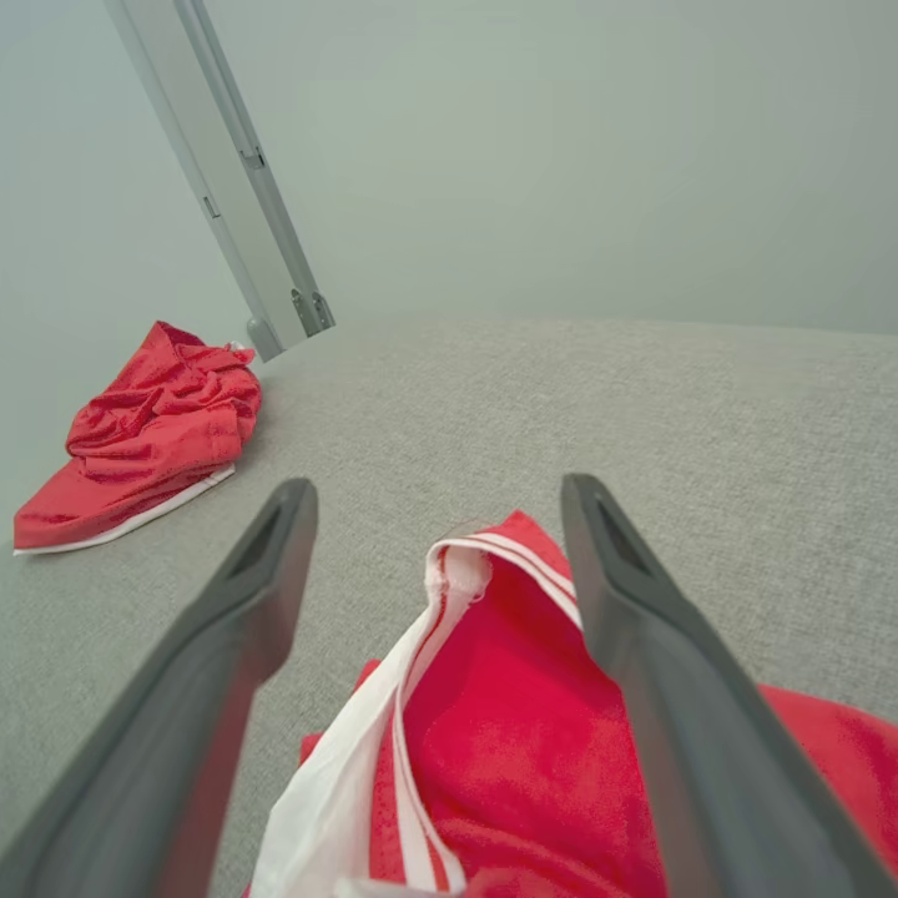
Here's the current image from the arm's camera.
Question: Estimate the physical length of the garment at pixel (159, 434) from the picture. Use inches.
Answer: 7.7 in

